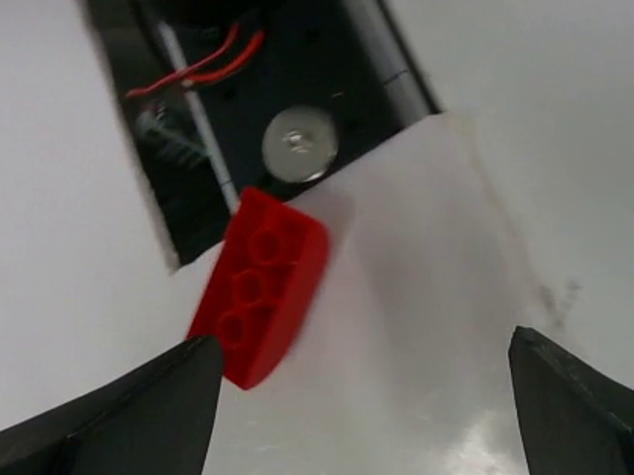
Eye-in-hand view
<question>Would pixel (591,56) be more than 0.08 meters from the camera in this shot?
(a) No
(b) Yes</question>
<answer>b</answer>
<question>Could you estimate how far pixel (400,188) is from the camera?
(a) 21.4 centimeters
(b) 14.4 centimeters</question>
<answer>a</answer>
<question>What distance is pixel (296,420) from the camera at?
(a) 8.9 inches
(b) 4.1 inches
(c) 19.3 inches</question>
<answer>a</answer>
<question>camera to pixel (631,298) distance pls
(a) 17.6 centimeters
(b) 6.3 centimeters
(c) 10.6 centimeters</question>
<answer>a</answer>
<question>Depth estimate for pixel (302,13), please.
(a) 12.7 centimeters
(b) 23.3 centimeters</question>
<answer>b</answer>
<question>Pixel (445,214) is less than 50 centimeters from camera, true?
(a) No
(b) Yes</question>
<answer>b</answer>
